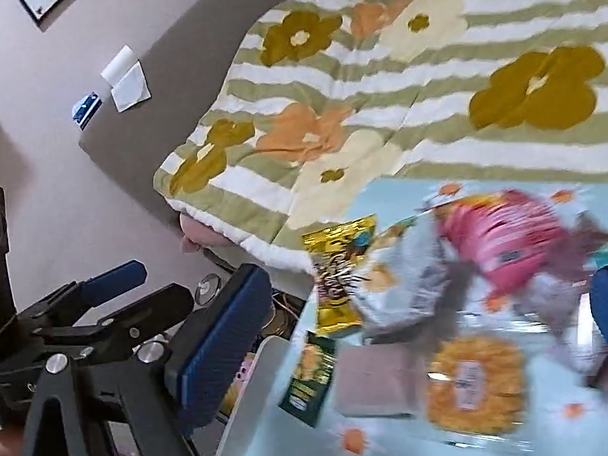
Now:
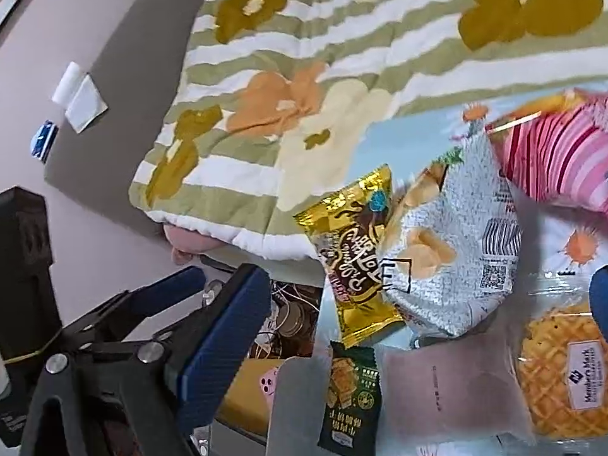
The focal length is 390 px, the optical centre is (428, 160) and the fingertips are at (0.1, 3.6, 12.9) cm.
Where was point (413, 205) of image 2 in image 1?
[379, 246]
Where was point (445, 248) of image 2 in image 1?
[393, 278]
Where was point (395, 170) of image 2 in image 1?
[380, 220]
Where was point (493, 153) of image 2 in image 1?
[436, 224]
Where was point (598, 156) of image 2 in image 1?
[498, 241]
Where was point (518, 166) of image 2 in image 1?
[455, 236]
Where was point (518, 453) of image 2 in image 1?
[416, 435]
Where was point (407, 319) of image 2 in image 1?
[362, 321]
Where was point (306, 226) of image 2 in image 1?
[308, 245]
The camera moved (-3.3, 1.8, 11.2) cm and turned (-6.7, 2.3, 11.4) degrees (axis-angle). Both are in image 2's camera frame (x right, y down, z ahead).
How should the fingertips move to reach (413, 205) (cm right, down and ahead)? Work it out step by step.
Match in image 1: (379, 246)
Lens distortion: small
With the camera's turn undone = (379, 246) rotated by (6.7, -2.3, -11.4) degrees = (378, 209)
Disparity in x = 378 - 413 = -35 px
Pixels from centre = 378 - 428 = -50 px
Depth = (focal length · move right - pixels from centre · move ahead) / disparity = (390 · (-3.3) - (-50) · 11.2) / (-35) = (-1287 - (-560)) / (-35) = -727 / (-35) = 20.8 cm
Right of the camera = (x - centre x) · depth / focal length = (413 - 428) · 20.8 / 390 = -0.8 cm
Down from the camera = (y - centre y) · depth / focal length = (205 - 160) · 20.8 / 390 = 2.4 cm
From the fingertips = (right, down, depth) - fingertips = (-0.8, 2.4, 20.8) - (0.1, 3.6, 12.9) = (-0.9, -1.2, 7.9) cm
Would the fingertips close on that exact spot? no
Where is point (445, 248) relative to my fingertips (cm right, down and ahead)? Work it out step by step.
Match in image 1: (393, 278)
Lens distortion: small
With the camera's turn undone = (393, 278) rotated by (6.7, -2.3, -11.4) degrees = (397, 236)
Disparity in x = 397 - 445 = -48 px
Pixels from centre = 397 - 428 = -31 px
Depth = (focal length · move right - pixels from centre · move ahead) / disparity = (390 · (-3.3) - (-31) · 11.2) / (-48) = (-1287 - (-347.2)) / (-48) = -939.8 / (-48) = 19.6 cm
Right of the camera = (x - centre x) · depth / focal length = (445 - 428) · 19.6 / 390 = 0.9 cm
Down from the camera = (y - centre y) · depth / focal length = (248 - 160) · 19.6 / 390 = 4.4 cm
From the fingertips = (right, down, depth) - fingertips = (0.9, 4.4, 19.6) - (0.1, 3.6, 12.9) = (0.8, 0.8, 6.7) cm
Would the fingertips close on that exact spot? no
